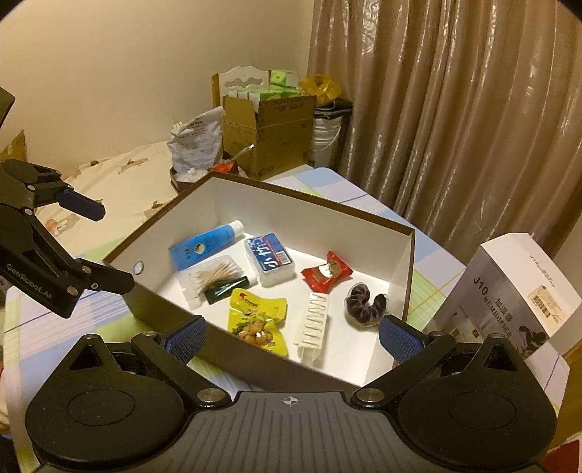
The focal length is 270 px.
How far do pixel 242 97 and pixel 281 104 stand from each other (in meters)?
0.18

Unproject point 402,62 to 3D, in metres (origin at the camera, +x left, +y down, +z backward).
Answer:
(-0.611, -0.976, -1.049)

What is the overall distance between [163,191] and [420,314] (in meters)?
1.09

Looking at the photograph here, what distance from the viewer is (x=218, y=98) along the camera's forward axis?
1.20 meters

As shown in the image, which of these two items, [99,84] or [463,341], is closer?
[463,341]

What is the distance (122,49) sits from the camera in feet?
3.17

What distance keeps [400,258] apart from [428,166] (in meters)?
1.10

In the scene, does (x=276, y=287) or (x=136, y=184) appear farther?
(x=136, y=184)

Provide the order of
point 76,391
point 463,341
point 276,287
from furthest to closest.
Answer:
1. point 276,287
2. point 463,341
3. point 76,391

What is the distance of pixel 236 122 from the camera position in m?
1.12

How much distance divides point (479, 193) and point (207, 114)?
135.2 cm

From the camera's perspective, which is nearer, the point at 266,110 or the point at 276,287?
the point at 276,287

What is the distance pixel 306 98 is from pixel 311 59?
2.201 ft

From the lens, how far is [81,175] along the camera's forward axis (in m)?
1.18

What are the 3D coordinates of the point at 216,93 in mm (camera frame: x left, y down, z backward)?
(359, -813, -1190)

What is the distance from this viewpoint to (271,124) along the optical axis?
1101 mm

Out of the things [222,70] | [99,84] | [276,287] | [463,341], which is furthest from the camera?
[222,70]

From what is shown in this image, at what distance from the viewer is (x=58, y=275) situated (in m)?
0.12

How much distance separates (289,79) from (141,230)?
1.22 meters

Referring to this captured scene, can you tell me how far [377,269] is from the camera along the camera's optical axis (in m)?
0.41

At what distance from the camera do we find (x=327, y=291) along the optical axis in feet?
1.33

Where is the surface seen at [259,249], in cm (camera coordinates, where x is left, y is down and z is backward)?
(4.1, -0.2, -42.3)

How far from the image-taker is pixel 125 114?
1236mm
